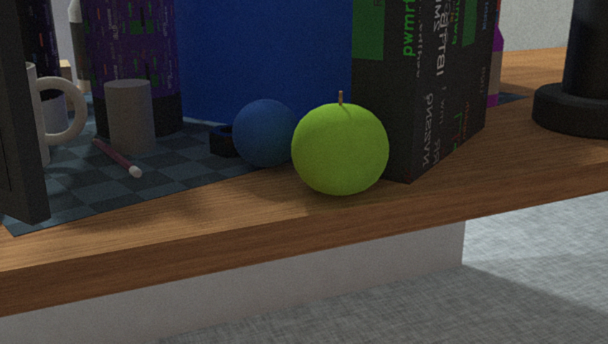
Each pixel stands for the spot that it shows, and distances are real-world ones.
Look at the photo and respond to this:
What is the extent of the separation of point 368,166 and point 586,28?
1.019 feet

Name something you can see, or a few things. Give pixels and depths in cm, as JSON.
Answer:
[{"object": "cylinder", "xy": [130, 116], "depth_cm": 52.0}, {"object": "ball", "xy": [264, 132], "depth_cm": 46.5}]

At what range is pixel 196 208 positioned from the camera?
419 mm

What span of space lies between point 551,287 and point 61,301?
141.3 centimetres

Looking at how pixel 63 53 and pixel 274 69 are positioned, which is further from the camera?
pixel 63 53

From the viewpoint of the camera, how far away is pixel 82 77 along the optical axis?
78.5cm

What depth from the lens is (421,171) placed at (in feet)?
1.549

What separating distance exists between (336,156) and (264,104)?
101 millimetres

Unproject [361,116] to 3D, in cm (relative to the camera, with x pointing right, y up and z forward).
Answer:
(4.1, 3.9, 41.4)

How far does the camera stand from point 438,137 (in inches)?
19.39

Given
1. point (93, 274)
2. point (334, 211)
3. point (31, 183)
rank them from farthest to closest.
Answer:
point (334, 211) > point (93, 274) > point (31, 183)

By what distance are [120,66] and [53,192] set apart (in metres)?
0.155

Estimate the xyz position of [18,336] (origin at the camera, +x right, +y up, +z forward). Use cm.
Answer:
(-57.7, -33.2, 118.5)

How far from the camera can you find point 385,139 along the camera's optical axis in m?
0.421

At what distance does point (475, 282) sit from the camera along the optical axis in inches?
60.55

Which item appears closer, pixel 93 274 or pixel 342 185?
pixel 93 274

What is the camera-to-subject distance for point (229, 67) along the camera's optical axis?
605mm

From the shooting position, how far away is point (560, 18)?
4.190 m
